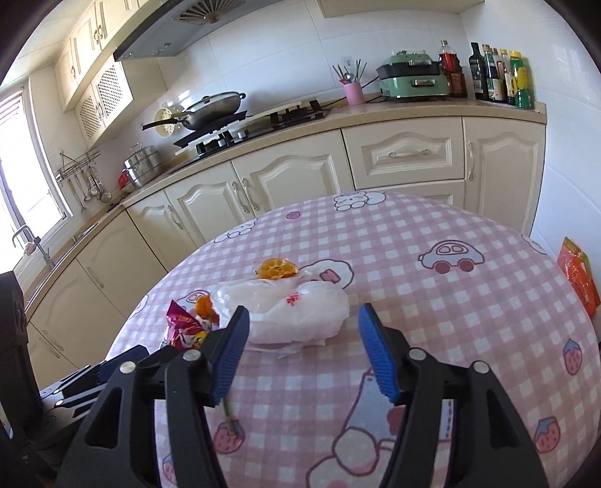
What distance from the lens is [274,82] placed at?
3.265 ft

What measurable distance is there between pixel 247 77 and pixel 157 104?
0.709m

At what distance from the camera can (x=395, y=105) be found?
24.02 inches

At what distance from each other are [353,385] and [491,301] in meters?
0.132

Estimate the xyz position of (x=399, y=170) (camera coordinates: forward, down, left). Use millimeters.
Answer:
(674, -262, -312)

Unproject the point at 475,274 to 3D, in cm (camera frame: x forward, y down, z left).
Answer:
(16.7, 2.1, -15.7)

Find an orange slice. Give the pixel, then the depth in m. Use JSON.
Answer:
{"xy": [277, 268], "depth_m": 0.232}

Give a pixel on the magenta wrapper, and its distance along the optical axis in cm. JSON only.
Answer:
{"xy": [184, 326], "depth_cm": 18.7}

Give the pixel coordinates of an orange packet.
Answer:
(577, 277)

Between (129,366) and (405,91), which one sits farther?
(405,91)

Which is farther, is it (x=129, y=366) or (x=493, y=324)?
(x=493, y=324)

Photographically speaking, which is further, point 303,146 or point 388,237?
point 303,146

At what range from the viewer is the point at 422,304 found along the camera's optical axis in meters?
0.169

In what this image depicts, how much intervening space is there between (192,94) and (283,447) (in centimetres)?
162.3

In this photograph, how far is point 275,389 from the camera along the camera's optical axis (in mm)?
152

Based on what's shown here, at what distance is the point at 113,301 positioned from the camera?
898mm

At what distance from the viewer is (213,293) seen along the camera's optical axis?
0.600 ft

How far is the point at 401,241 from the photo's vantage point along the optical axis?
0.772 ft

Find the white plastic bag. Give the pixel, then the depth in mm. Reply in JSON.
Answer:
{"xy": [296, 311], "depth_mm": 160}

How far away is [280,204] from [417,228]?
660mm

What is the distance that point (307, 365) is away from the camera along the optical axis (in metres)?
0.162
